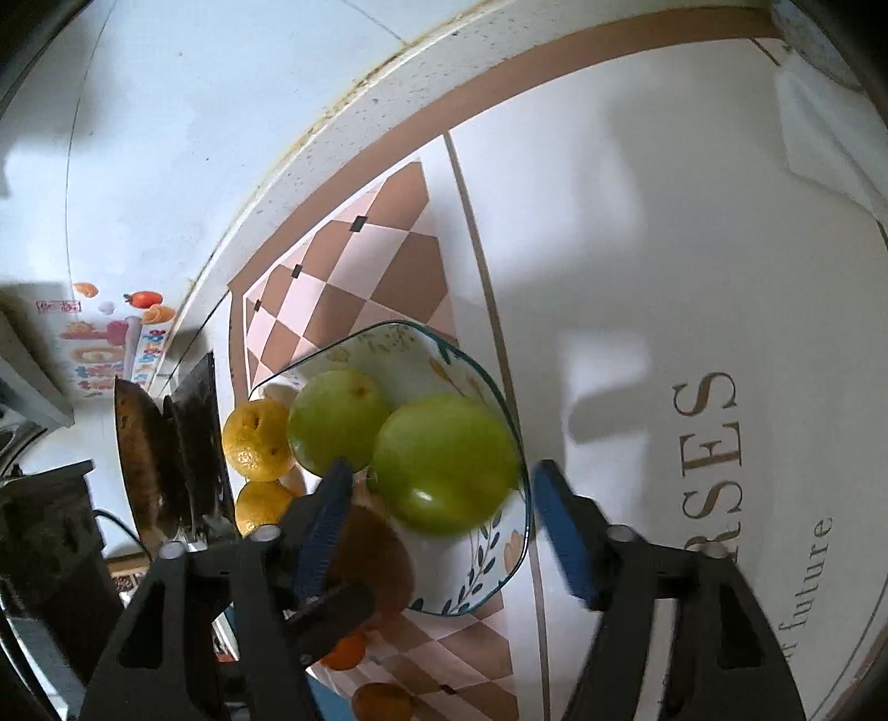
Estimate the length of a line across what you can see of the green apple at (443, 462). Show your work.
Actual size: about 4.5 cm
Edges: (401, 520), (484, 407)
Apparent size = sqrt((484 - 401)^2 + (520 - 407)^2) = 140 px
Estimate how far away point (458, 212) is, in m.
0.169
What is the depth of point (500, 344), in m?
0.158
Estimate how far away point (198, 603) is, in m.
0.048
